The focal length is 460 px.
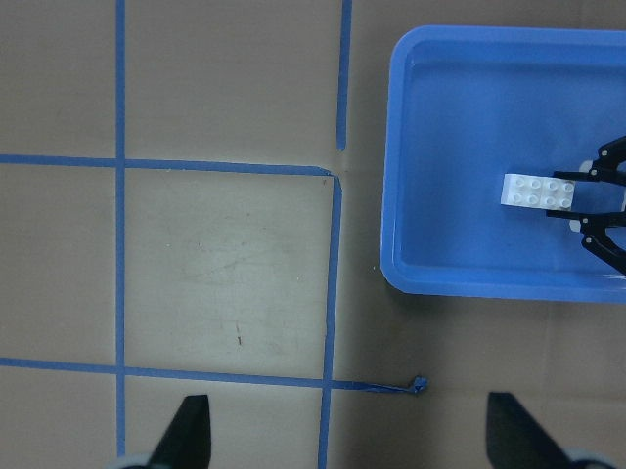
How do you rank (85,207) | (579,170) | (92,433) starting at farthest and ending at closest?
1. (92,433)
2. (85,207)
3. (579,170)

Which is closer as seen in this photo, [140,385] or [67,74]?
[67,74]

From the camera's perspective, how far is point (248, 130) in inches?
18.96

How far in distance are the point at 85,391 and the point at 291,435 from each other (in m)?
0.249

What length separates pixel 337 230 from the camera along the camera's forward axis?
1.621 ft

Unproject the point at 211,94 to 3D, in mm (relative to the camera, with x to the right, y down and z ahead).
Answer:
(-114, -145, 477)

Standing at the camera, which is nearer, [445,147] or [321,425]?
[445,147]

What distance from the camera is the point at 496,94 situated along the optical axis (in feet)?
1.507

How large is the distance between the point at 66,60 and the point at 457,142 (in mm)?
417

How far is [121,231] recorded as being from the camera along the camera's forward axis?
1.663 ft

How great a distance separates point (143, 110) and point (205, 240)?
152 mm

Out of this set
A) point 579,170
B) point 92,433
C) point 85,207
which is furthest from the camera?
point 92,433

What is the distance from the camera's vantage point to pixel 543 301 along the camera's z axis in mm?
496

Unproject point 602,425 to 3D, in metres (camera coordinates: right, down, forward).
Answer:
(0.311, 0.213, 0.504)

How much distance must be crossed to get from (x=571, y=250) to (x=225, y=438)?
0.440 m

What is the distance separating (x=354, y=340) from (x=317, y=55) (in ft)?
1.006

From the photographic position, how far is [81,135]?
19.35 inches

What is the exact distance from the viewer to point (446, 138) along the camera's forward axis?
0.470 metres

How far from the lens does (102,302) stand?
52.2 cm

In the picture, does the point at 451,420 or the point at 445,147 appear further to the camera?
the point at 451,420

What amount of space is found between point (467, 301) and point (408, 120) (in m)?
0.204

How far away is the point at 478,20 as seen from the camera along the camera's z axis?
0.452 metres

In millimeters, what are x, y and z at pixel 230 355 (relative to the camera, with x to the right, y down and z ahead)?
(-103, 139, 521)
